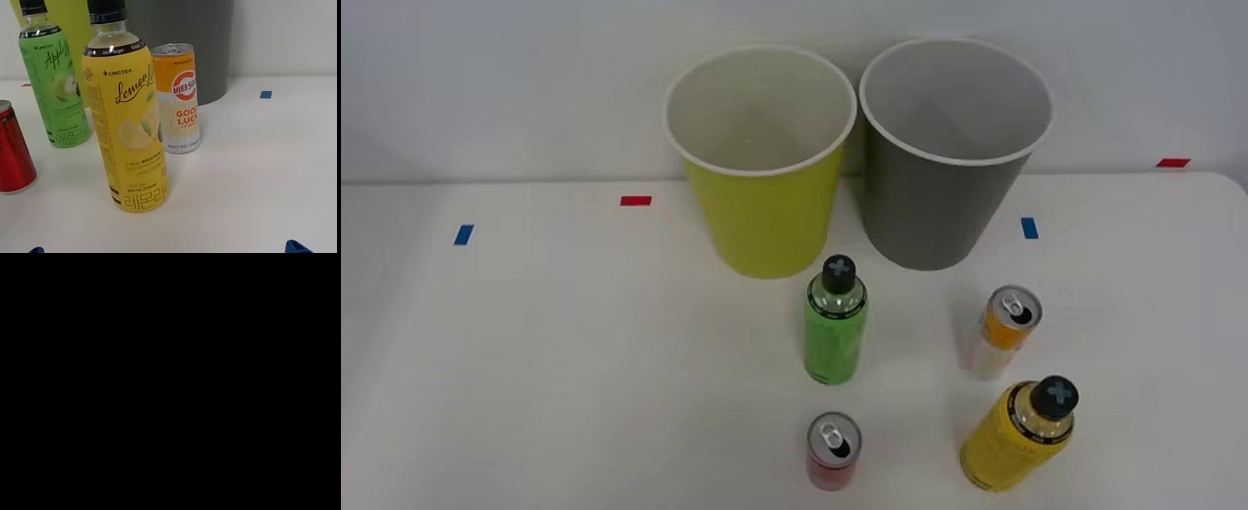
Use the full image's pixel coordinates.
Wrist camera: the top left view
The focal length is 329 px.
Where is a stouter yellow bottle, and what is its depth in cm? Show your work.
Location: (129, 112)
Edge pixels: (90, 108), (156, 97)
Span in the image = sqrt((156 - 90)^2 + (108 - 97)^2) = 67 px
True span ≈ 6.1 cm
Distance from the camera = focal length * true span / span in the image = 329 * 6.1 / 67 = 30.0 cm
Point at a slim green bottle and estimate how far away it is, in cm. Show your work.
Location: (53, 76)
Edge pixels: (28, 78), (73, 64)
Span in the image = sqrt((73 - 28)^2 + (78 - 64)^2) = 47 px
True span ≈ 6.3 cm
Distance from the camera = focal length * true span / span in the image = 329 * 6.3 / 47 = 44.1 cm
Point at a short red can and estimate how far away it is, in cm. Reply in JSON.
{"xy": [0, 145], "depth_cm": 37.0}
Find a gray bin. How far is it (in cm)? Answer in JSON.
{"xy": [188, 7], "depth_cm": 48.3}
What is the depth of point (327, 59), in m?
0.631
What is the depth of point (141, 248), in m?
0.304
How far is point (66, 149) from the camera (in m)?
0.488
